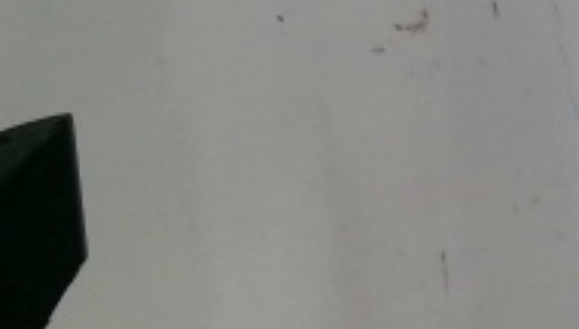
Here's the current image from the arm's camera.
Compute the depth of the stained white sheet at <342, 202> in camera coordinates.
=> 26 cm
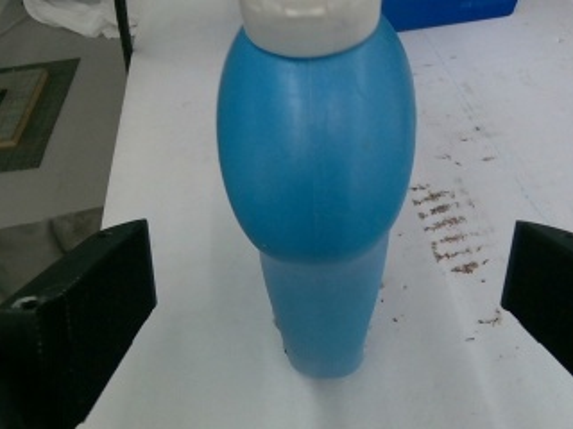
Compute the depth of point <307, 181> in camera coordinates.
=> 9 cm
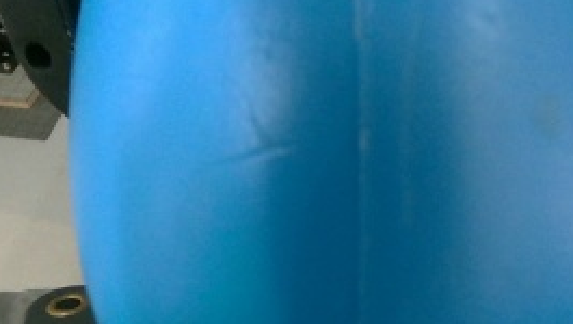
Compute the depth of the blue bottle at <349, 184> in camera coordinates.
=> 5 cm
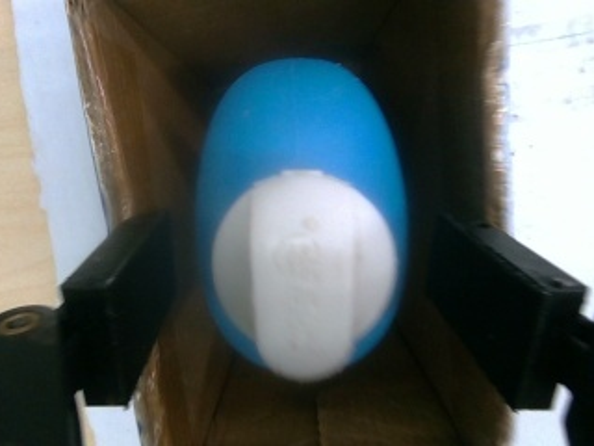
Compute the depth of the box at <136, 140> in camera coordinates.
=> 11 cm
